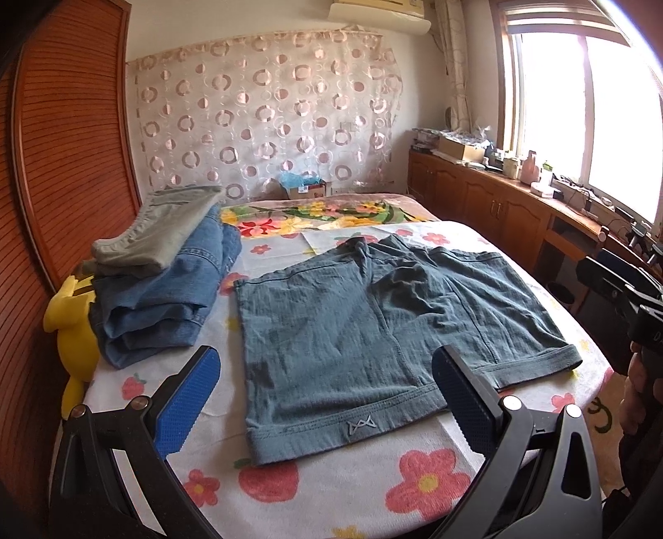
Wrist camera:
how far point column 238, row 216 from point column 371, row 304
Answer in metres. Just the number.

1.14

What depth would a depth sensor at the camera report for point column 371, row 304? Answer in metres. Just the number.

0.31

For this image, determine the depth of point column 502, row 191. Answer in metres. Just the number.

1.22

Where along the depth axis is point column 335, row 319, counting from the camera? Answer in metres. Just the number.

0.28

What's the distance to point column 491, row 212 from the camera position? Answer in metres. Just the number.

1.36

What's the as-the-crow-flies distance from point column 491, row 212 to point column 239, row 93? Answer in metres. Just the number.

1.96

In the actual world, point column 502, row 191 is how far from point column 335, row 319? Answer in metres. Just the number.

1.48

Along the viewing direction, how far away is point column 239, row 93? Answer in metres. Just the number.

1.54

